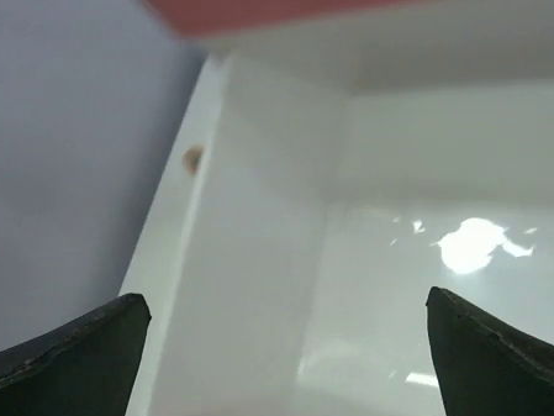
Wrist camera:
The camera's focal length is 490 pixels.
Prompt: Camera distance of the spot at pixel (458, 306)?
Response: 11.9 centimeters

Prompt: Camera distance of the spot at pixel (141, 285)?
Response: 67.4 centimeters

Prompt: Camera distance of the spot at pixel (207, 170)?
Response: 30.7 centimeters

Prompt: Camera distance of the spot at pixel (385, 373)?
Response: 37.2 centimeters

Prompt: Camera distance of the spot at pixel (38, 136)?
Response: 61.5 centimeters

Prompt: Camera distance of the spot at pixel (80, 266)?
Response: 67.5 centimeters

